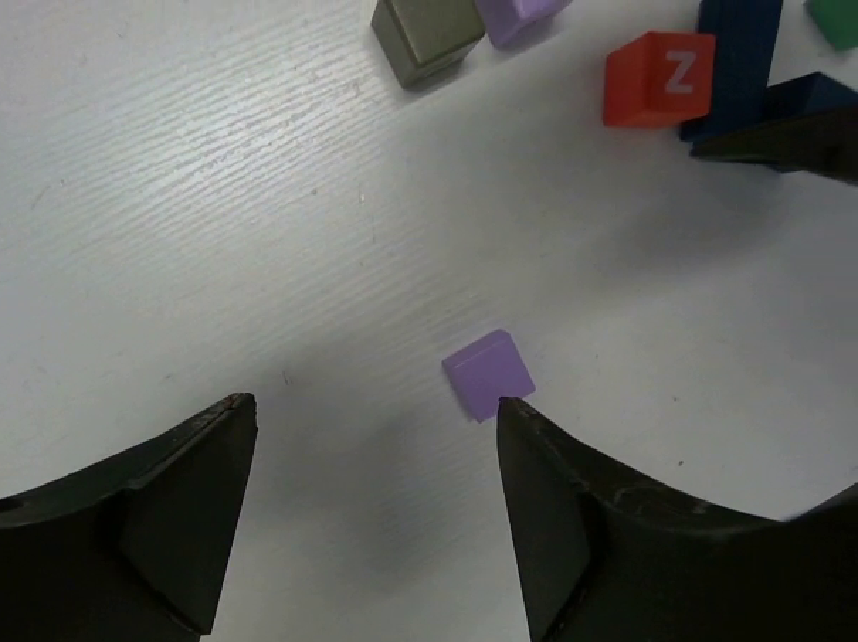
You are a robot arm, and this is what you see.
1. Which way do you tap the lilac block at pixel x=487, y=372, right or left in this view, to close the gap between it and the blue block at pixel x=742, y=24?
Right
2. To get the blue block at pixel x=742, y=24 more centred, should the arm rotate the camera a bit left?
No
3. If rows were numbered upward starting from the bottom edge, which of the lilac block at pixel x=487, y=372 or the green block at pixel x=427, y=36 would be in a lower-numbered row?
The lilac block
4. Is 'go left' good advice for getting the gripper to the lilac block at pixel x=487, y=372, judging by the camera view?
No
